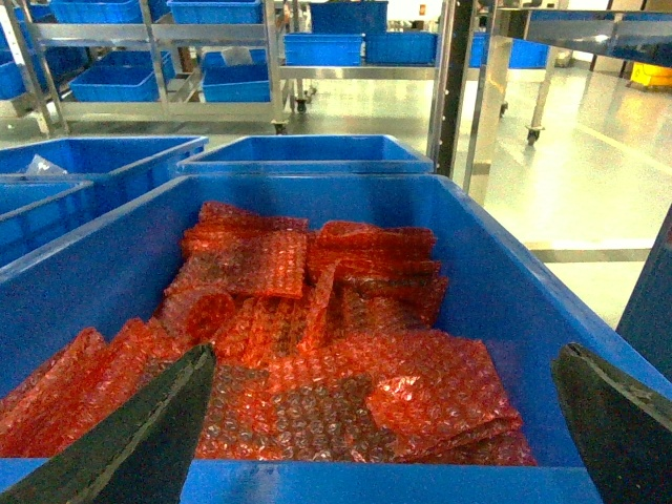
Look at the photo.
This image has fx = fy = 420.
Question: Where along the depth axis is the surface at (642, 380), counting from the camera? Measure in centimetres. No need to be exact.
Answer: Approx. 17 centimetres.

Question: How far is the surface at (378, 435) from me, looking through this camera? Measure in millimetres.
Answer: Approx. 237 millimetres.

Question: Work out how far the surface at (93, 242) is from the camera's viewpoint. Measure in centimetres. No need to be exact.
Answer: Approx. 34 centimetres.

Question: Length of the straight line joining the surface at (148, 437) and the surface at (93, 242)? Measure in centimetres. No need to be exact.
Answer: Approx. 32 centimetres.

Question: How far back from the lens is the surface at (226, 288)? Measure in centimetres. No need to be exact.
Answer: Approx. 40 centimetres.

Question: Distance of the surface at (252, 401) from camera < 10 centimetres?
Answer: No.

